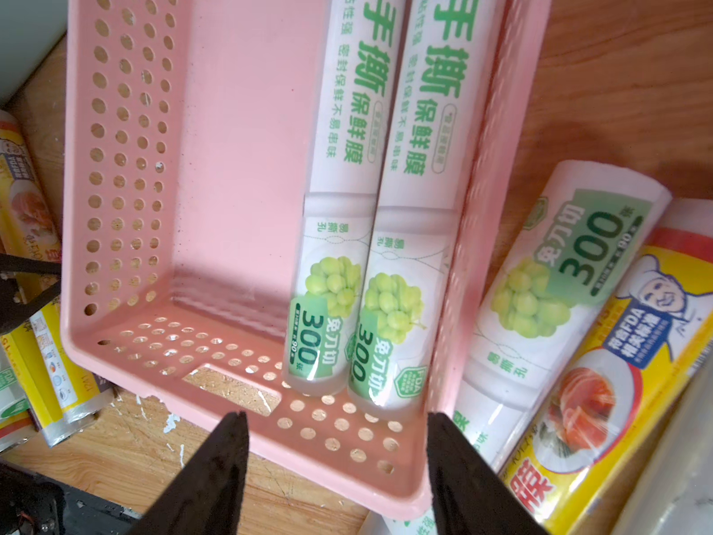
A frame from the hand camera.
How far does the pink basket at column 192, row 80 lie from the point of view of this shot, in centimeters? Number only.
24.9
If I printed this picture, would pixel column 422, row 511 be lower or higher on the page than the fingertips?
lower
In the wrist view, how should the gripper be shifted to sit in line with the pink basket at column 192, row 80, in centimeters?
12.8 left, 10.2 up
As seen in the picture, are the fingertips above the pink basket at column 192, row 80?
no
